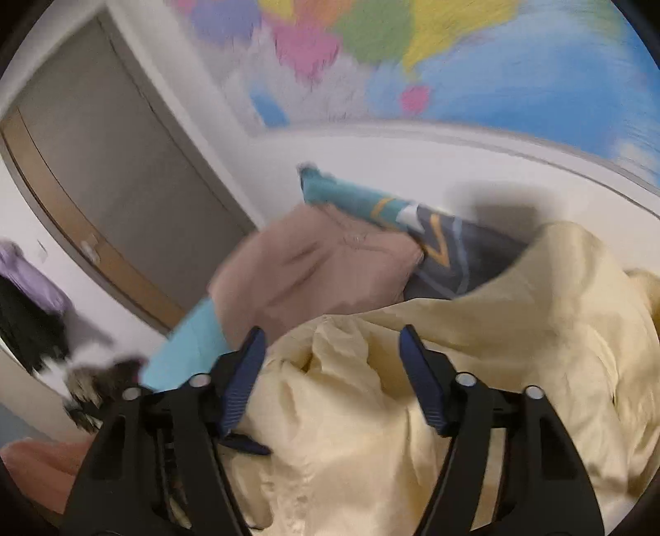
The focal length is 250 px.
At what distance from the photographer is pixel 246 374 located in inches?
3.35

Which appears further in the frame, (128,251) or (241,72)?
(128,251)

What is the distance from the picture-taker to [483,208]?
9.59 inches

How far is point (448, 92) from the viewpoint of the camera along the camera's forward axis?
0.543 ft

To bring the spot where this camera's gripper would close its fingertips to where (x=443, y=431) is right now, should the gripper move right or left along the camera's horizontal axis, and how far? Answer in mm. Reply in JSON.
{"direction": "right", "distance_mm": 32}

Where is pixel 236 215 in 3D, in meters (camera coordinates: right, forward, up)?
(-0.485, 1.233, 0.300)

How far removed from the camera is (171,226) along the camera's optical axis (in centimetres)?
105.4

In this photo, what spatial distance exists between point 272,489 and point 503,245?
1.062ft

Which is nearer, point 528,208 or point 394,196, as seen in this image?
point 528,208

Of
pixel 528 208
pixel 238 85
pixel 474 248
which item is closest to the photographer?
pixel 528 208

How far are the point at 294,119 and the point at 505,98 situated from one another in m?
0.358

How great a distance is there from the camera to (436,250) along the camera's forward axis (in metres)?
0.298

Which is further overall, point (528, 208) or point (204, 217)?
point (204, 217)

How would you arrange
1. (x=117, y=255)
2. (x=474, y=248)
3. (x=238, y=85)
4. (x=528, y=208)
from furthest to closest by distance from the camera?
(x=117, y=255) → (x=238, y=85) → (x=474, y=248) → (x=528, y=208)

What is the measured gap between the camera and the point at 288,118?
40.3 centimetres

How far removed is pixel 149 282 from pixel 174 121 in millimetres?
814

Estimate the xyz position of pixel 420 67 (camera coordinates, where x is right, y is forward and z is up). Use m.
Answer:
(0.081, 0.161, 0.185)

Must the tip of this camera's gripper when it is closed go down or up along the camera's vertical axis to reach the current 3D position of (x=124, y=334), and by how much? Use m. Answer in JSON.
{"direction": "down", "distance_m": 0.319}

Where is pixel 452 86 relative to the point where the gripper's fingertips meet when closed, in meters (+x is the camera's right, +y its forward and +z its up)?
(0.105, 0.027, 0.198)

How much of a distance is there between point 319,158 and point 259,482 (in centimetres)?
49.6

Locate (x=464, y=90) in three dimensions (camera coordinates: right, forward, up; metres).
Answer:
(0.114, 0.150, 0.155)

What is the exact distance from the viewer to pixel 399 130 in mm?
255

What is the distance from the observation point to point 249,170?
849 millimetres

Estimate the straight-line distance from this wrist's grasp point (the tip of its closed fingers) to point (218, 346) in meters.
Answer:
0.296

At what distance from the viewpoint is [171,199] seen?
1007 millimetres

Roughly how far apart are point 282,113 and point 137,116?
991 millimetres

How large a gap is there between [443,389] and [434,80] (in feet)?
0.776
